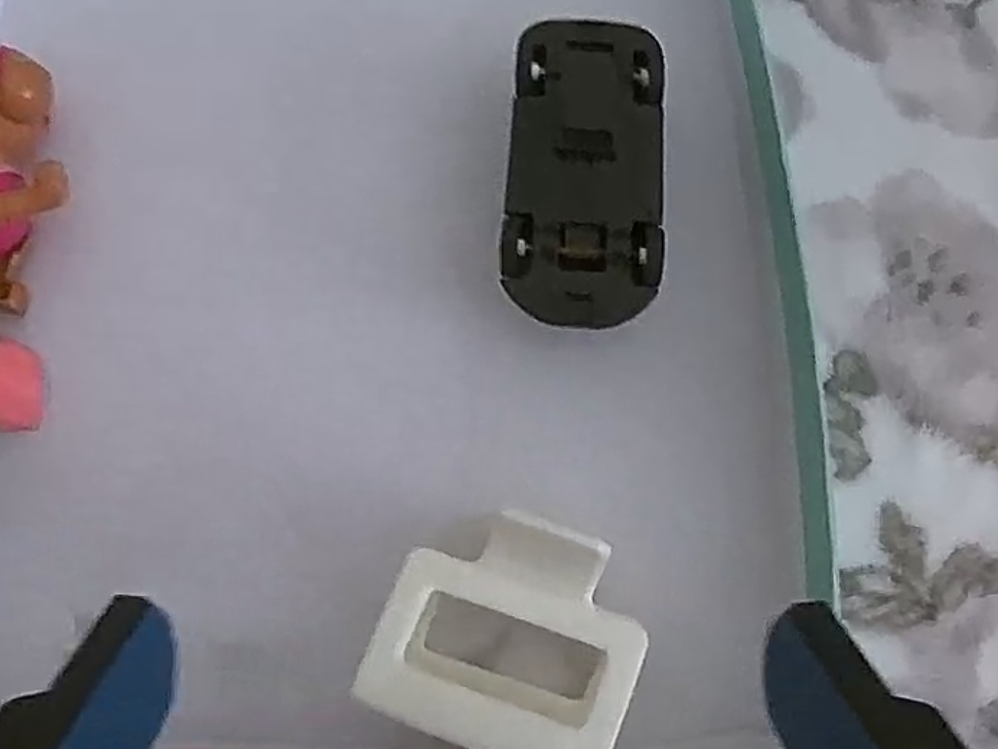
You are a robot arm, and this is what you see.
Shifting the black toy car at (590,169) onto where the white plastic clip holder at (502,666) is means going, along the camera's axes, 20 mm left, 103 mm down and 17 mm back.
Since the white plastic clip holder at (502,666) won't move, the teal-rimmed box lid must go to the left in the image to meet it.
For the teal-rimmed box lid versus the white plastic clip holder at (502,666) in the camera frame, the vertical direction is up.
